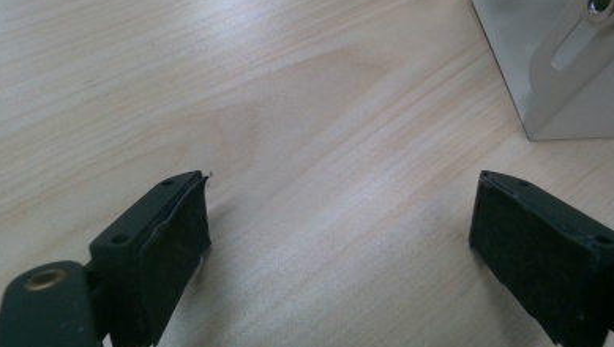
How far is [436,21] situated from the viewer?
152mm

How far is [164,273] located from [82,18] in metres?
0.143

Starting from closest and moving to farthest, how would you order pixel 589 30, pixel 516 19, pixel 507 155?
1. pixel 589 30
2. pixel 507 155
3. pixel 516 19

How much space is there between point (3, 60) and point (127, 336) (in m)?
0.142

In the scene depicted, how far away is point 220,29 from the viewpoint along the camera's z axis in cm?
14.8

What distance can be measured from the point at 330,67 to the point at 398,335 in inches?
3.90

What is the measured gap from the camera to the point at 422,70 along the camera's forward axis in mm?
138

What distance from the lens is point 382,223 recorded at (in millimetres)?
107

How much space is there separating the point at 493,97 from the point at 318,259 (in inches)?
3.65

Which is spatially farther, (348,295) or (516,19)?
(516,19)

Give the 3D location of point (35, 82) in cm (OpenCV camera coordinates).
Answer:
(-10.7, -3.6, 13.3)

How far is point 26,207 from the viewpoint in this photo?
10.8 centimetres

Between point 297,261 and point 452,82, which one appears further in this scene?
point 452,82

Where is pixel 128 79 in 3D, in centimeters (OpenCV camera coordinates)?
(-7.1, -3.7, 13.4)

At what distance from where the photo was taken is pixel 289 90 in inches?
5.20

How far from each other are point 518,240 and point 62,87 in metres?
0.160

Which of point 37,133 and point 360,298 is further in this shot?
point 37,133

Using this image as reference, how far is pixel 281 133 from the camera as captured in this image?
12.3 centimetres

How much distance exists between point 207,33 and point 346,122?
74 millimetres

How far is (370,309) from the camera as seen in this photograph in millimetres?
95

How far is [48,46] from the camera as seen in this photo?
5.61 inches

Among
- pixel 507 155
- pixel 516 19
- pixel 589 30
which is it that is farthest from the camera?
pixel 516 19

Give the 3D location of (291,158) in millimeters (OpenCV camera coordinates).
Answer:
(-5, -5, 118)
